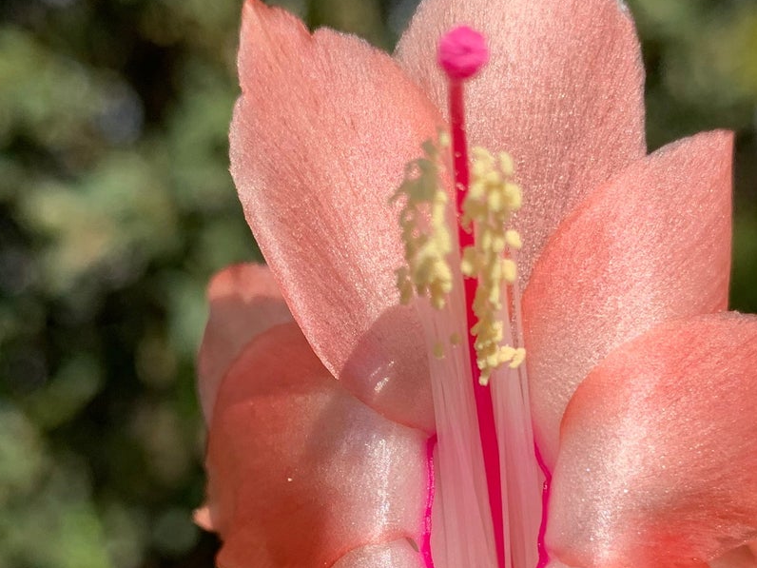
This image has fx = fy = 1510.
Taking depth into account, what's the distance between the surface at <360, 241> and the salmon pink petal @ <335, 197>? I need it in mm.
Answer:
Roughly 3mm.
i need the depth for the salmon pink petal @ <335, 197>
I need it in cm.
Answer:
The camera is 7.8cm from the salmon pink petal @ <335, 197>.
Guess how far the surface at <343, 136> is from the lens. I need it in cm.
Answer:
That's 7.8cm.
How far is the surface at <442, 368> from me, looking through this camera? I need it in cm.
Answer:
It's about 8.1cm away.
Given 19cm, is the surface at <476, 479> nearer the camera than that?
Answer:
Yes
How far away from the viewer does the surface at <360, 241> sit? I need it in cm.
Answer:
Maybe 7.9cm.
